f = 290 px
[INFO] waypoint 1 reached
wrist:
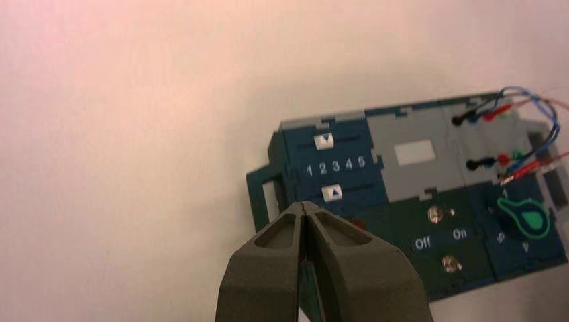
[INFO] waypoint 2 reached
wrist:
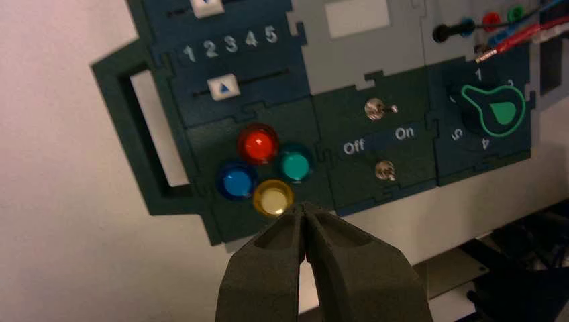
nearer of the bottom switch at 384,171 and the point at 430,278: The bottom switch at 384,171.
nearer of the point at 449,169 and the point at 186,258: The point at 449,169.
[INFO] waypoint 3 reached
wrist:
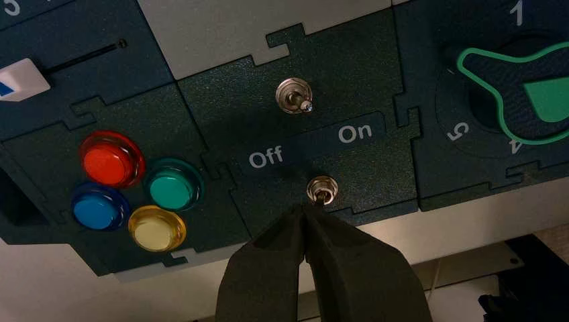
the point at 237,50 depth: 12.6 cm.
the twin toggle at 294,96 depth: 13.3 cm.
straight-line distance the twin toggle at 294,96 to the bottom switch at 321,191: 5.3 cm.
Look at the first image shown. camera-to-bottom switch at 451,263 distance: 31.0 cm.
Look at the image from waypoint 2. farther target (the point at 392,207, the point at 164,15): The point at 392,207.
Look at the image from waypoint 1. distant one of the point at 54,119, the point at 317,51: The point at 317,51.
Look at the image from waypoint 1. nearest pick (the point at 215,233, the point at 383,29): The point at 215,233.
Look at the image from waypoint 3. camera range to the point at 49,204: 16.4 cm.
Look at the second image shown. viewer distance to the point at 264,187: 23.5 cm.
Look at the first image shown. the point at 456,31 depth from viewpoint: 43.5 cm.
